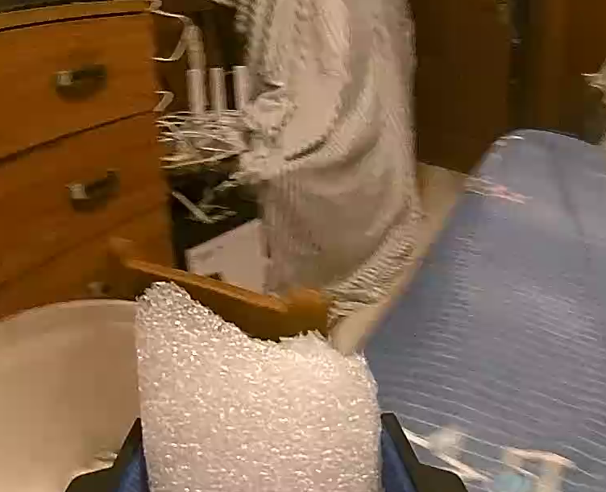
- Estimate how far from the lens the point at (104, 346) is.
- 14.6 inches
- Based on this photo, what's the distance between the point at (49, 337) and the point at (530, 117)?
- 85.6 inches
- Give me the direct distance from the point at (539, 21) to the point at (222, 172).
- 63.3 inches
- Guess how far the point at (49, 337) is from the lens.
- 14.1 inches
- Tell me if the point at (222, 172) is beyond 20 inches from the camera. Write 1 for yes and 0 for no.
- 1
- Camera-to-point at (495, 63) range?
- 88.4 inches
- When you look at this photo, can you tell me which of the two, the point at (530, 117) or the point at (487, 362), is positioned farther away from the camera that took it?
- The point at (530, 117)
- What depth would a depth sensor at the camera report for the point at (539, 21)?
- 70.6 inches
